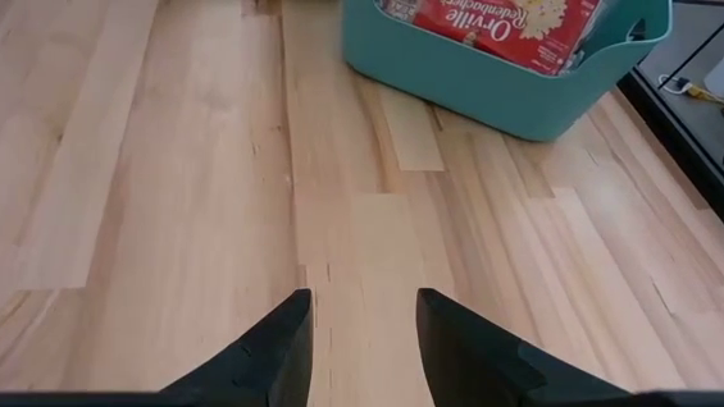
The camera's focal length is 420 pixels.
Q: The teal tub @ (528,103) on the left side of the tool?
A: no
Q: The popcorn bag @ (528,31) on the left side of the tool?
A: no
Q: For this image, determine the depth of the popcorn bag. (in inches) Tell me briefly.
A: Approximately 13.3 in.
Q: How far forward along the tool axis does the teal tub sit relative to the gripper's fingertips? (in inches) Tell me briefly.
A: Approximately 10.8 in.
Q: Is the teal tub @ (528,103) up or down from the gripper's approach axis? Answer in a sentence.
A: Move up.
